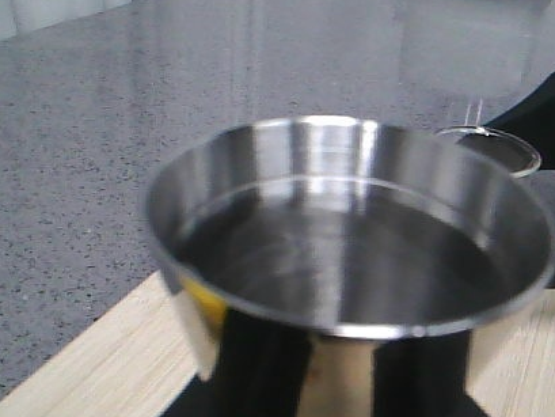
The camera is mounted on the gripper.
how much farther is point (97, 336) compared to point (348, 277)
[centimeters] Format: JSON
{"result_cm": 16.8}
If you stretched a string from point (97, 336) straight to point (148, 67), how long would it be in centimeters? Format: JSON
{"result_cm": 34.9}
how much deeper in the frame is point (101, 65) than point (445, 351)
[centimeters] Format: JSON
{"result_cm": 50.0}
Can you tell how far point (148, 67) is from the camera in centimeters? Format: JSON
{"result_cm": 56.9}
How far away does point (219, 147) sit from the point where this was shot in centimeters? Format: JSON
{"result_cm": 8.9}
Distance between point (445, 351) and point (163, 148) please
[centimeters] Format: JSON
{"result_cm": 39.7}
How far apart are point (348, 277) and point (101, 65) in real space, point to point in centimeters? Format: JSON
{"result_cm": 50.5}
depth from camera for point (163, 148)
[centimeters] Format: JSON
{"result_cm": 44.3}
